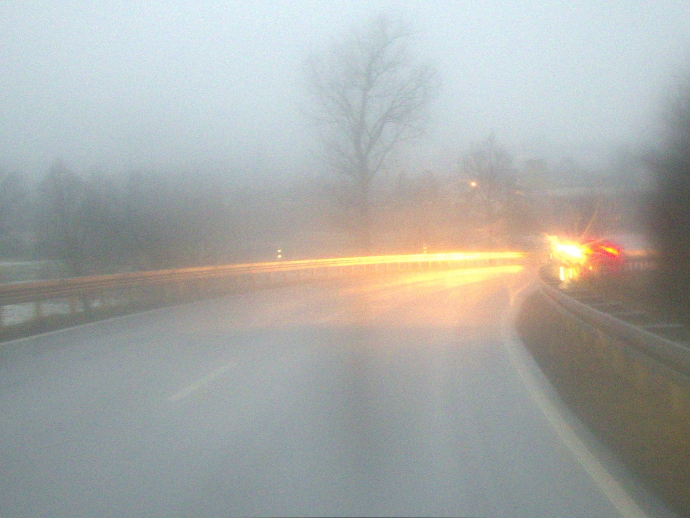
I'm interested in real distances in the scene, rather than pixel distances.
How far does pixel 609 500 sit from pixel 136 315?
57.6 ft

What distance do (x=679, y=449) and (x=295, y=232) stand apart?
33.6 metres

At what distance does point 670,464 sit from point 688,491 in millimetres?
936

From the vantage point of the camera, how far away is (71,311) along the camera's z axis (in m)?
26.6

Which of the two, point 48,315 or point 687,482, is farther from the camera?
point 48,315

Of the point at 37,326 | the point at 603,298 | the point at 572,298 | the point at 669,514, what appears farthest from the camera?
the point at 37,326

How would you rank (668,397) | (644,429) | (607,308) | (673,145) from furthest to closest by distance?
(673,145), (607,308), (668,397), (644,429)

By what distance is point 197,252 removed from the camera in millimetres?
61937

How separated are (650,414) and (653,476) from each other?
365 cm

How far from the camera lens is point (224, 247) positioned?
205ft

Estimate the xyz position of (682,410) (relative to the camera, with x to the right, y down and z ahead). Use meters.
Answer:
(3.07, 1.36, 13.44)

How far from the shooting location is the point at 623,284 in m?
20.3

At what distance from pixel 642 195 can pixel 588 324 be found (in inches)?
529

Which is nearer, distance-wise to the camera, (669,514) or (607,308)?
(669,514)

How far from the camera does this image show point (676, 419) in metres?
12.7

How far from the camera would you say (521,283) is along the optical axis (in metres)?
20.4

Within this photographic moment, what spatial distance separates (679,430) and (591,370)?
5.54 m

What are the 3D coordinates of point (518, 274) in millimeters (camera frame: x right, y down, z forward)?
(2388, 209, 20355)

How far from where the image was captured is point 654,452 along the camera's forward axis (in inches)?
429

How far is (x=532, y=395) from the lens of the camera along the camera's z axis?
1470cm

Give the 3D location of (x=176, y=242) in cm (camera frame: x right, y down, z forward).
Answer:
(-708, -70, 6219)

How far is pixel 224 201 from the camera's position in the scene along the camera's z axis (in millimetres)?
62159

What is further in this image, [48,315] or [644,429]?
[48,315]
